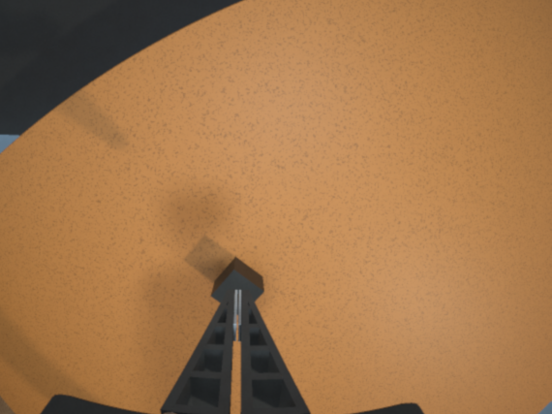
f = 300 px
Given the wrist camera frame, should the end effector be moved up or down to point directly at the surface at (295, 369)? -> down
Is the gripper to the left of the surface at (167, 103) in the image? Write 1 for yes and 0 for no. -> 0
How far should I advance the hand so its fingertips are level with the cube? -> 9.4cm
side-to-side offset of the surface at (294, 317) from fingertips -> right 5.9cm
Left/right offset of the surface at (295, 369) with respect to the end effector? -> right 6.6cm
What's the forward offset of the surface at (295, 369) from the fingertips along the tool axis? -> 12.6cm
